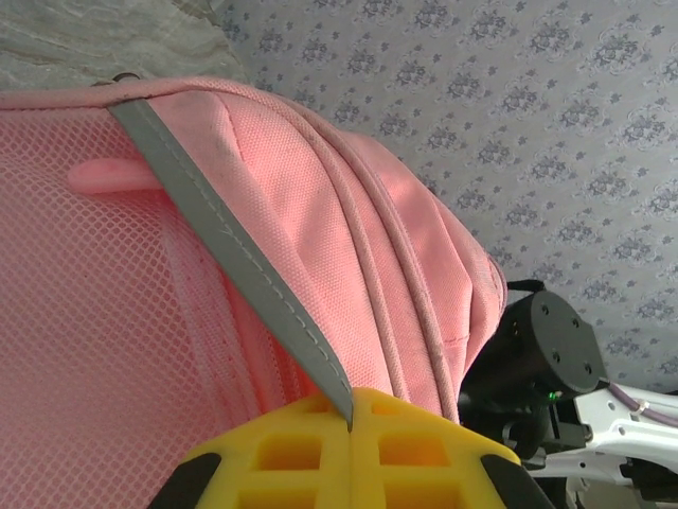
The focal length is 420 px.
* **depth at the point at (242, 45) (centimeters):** 75
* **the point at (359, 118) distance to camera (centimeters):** 73
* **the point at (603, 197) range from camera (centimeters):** 64
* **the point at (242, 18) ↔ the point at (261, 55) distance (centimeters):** 7
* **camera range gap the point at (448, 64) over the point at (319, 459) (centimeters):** 57
